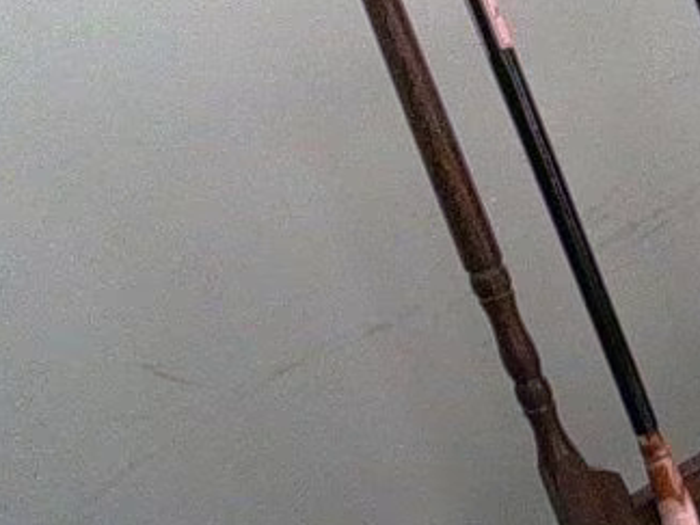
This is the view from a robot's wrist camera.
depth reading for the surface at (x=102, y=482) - 15.6 inches.
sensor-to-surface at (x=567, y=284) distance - 17.2 inches.
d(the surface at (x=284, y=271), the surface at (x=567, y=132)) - 6.3 inches.
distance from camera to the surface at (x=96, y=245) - 15.2 inches.
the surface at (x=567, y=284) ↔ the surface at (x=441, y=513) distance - 5.4 inches.
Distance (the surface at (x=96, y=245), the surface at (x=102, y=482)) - 4.2 inches.
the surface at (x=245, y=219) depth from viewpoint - 15.7 inches.
